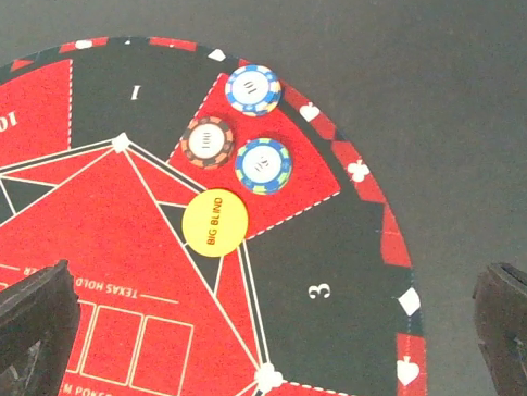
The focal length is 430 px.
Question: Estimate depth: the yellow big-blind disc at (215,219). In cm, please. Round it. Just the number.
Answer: 31

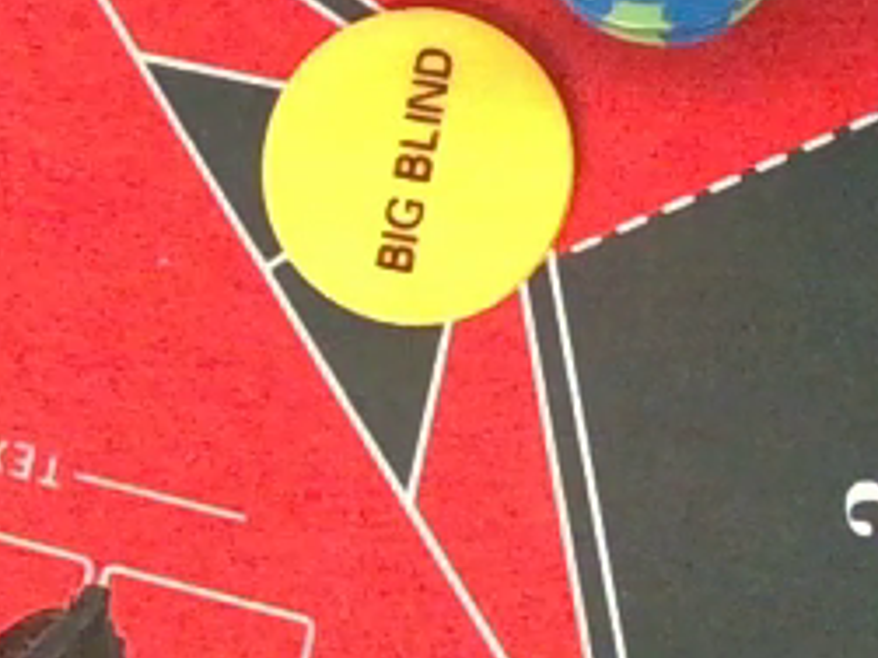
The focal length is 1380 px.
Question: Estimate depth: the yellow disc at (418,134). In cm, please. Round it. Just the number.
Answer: 21

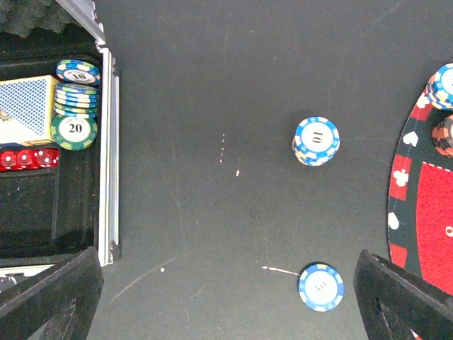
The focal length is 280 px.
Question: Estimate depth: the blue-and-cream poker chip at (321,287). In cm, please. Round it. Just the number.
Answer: 25

